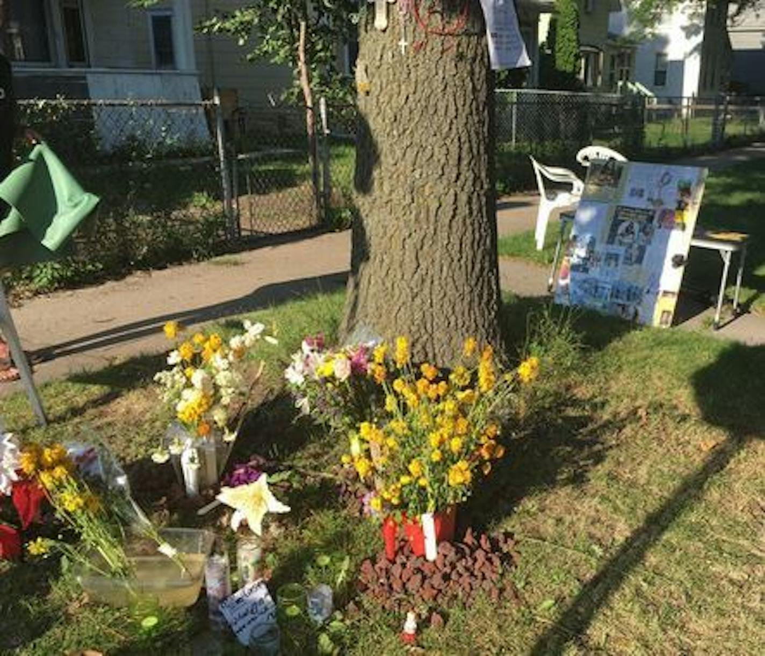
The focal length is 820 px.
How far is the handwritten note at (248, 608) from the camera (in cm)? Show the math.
Edge pixels: (238, 590), (265, 634)
Actual span ≈ 16.5 cm
Span in the image = sqrt((265 - 238)^2 + (634 - 590)^2) = 52 px
Depth = focal length * actual span / span in the image = 820 * 16.5 / 52 = 260.2 cm
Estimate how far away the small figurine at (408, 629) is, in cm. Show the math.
Edge pixels: (412, 610), (407, 644)
Actual span ≈ 10.7 cm
Span in the image = sqrt((412 - 407)^2 + (644 - 610)^2) = 34 px
Depth = focal length * actual span / span in the image = 820 * 10.7 / 34 = 258.1 cm
